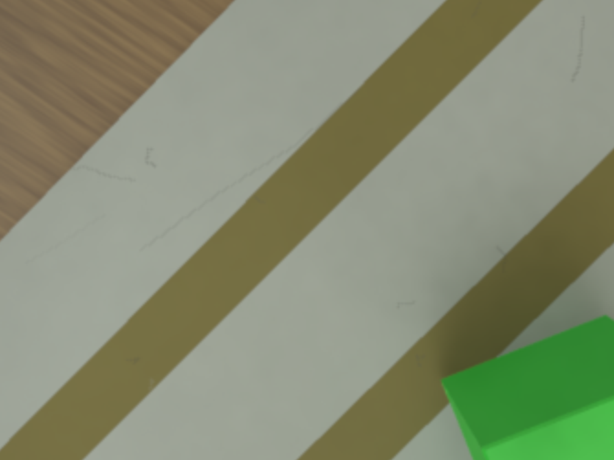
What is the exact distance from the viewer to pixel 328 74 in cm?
19.8

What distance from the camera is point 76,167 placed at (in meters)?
0.199

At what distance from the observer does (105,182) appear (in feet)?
0.656

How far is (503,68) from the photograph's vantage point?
200 millimetres

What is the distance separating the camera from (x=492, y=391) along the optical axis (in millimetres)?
192

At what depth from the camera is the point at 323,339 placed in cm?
20.7

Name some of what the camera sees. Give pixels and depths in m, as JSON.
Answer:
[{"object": "block", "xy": [602, 457], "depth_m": 0.171}]
